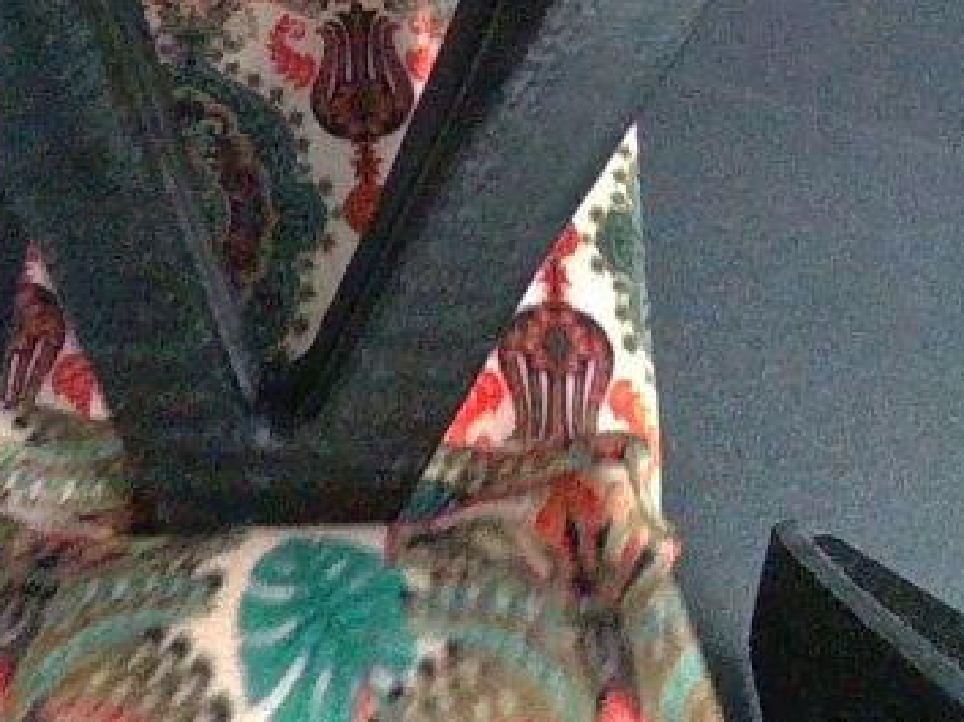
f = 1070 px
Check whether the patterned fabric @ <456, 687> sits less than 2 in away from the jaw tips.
Yes.
